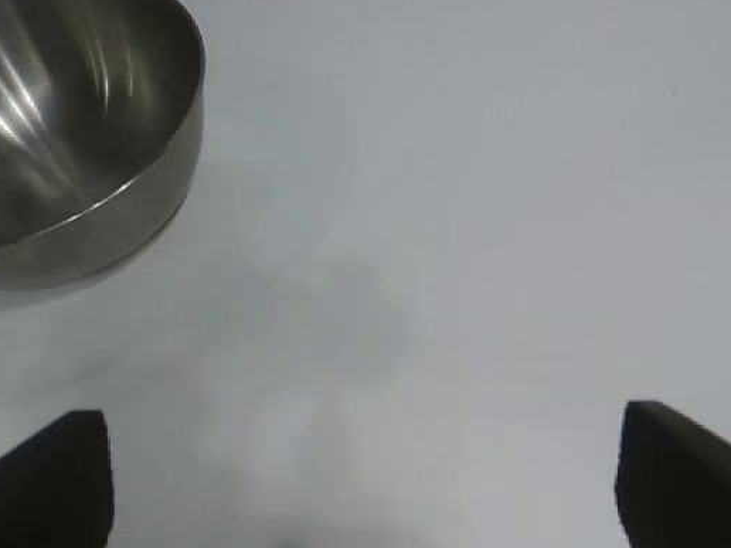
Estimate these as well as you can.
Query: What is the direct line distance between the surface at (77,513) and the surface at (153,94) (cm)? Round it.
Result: Approx. 39 centimetres.
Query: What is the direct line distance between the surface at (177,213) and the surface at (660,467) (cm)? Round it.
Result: Approx. 37 centimetres.
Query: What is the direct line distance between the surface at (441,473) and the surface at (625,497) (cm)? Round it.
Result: Approx. 23 centimetres.
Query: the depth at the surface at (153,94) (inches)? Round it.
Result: Approx. 18 inches.
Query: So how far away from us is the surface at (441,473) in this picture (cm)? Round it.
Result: Approx. 34 centimetres.
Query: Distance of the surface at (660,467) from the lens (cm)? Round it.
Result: Approx. 11 centimetres.
